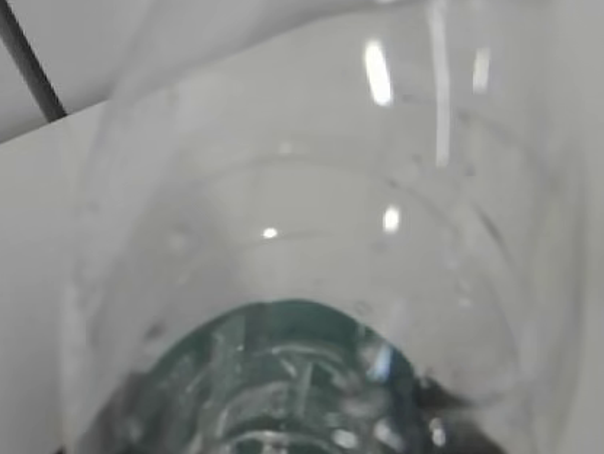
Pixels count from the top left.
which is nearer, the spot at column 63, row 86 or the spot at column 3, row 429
Measured from the camera, the closer of the spot at column 63, row 86 and the spot at column 3, row 429 is the spot at column 3, row 429.
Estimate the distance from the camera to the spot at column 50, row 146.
Measured from the camera, the spot at column 50, row 146 is 307 millimetres away.
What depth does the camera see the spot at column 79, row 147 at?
The range from the camera to the spot at column 79, row 147 is 305 millimetres.
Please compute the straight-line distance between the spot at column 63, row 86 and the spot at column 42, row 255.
Measured point to point, the spot at column 63, row 86 and the spot at column 42, row 255 are 72 millimetres apart.
